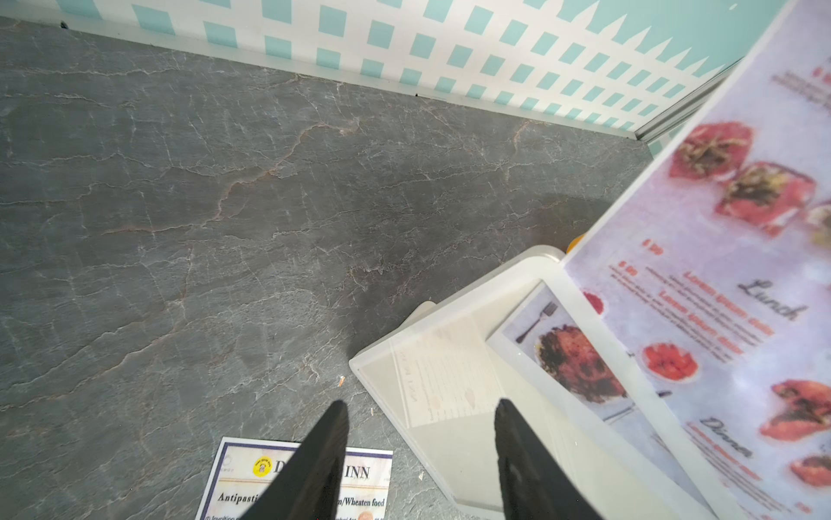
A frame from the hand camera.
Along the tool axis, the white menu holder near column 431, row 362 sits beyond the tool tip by 8.4 centimetres.
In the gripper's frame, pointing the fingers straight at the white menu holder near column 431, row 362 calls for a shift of 0.9 centimetres to the right and 6.5 centimetres down.
